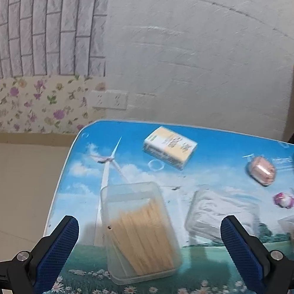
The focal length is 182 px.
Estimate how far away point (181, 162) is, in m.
0.23
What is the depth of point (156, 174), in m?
0.23
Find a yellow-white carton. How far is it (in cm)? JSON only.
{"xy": [170, 147], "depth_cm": 23.9}
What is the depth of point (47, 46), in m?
0.58
